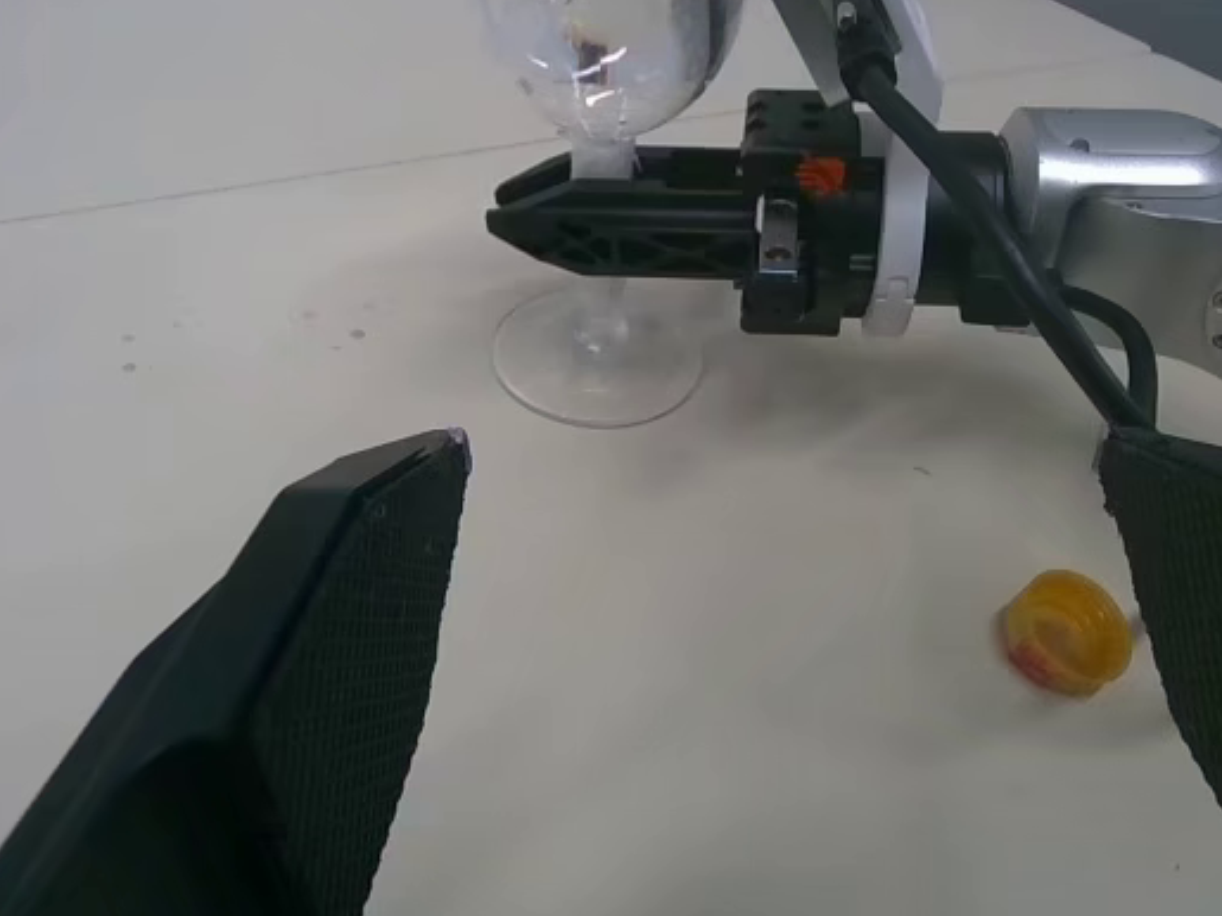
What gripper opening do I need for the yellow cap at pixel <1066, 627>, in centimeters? 3.2 centimeters
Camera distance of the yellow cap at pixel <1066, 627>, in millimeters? 251 millimeters
